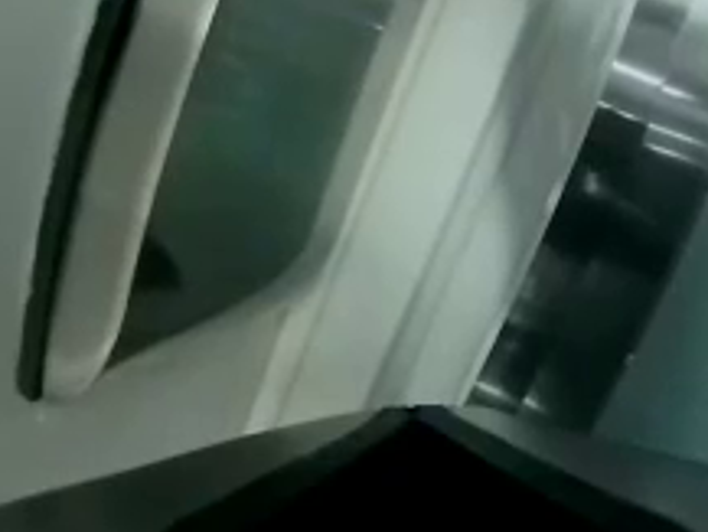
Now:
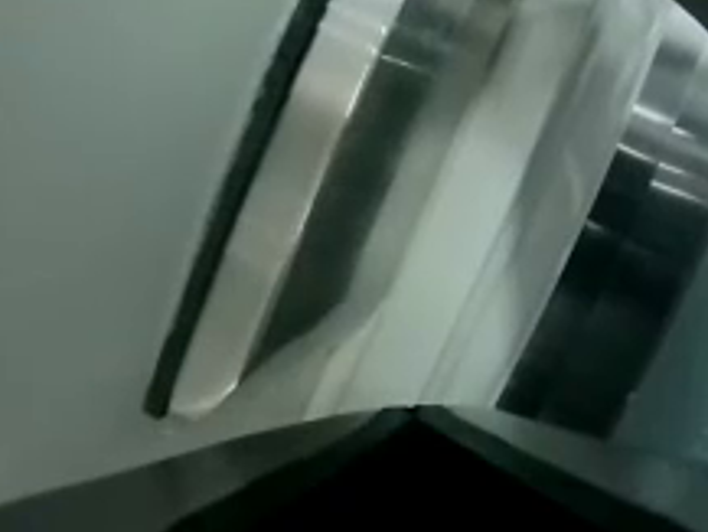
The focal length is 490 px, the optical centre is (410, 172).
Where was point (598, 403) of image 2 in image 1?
[597, 368]
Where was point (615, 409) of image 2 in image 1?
[613, 371]
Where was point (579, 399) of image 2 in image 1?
[576, 365]
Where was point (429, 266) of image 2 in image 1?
[382, 221]
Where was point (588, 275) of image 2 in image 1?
[581, 237]
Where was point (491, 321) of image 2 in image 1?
[465, 278]
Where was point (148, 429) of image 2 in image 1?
[24, 414]
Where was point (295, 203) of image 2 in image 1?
[157, 129]
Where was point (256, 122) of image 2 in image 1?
[105, 28]
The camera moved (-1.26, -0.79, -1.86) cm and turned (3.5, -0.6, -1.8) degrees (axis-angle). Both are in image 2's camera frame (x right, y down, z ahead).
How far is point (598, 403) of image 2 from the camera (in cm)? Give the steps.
Match in image 1: (597, 368)
Lens distortion: too large to triangulate
Depth ≈ 50.9 cm
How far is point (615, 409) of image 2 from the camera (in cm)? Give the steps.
Match in image 1: (613, 371)
Lens distortion: too large to triangulate
Depth ≈ 50.5 cm
